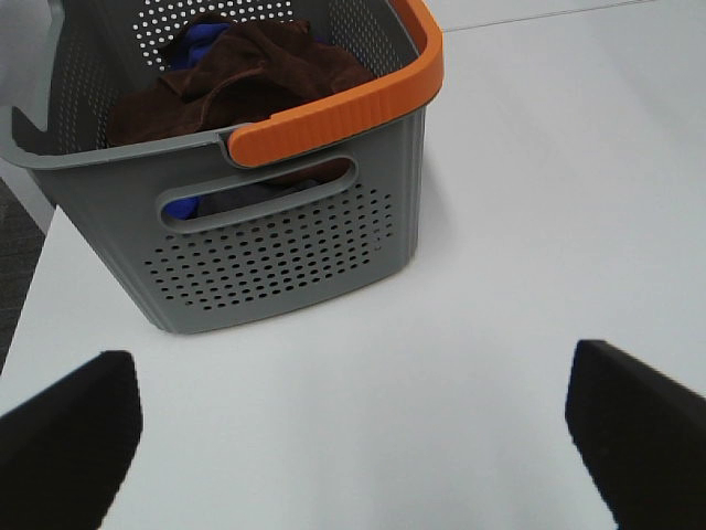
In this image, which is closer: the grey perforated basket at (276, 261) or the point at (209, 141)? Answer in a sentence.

The point at (209, 141) is closer.

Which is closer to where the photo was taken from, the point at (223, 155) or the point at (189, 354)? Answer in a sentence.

The point at (223, 155) is in front.

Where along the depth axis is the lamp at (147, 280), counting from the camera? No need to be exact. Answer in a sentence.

No lamp in view, so I can't say.

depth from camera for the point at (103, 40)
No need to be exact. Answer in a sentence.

I'd say 56cm.

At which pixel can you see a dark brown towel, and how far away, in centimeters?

(247, 74), 45cm

